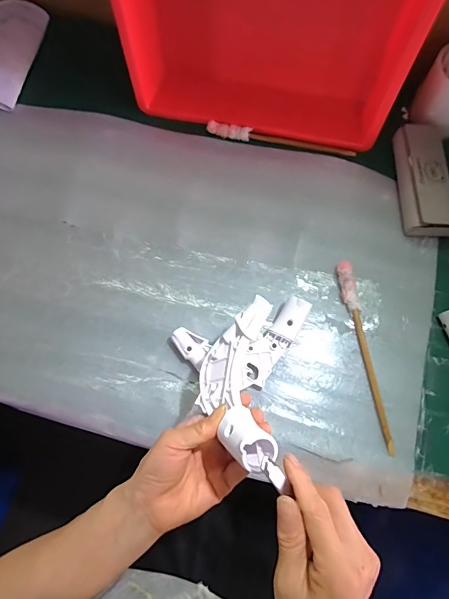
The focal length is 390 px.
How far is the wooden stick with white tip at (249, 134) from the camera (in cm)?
55.9
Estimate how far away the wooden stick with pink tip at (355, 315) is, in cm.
46.1
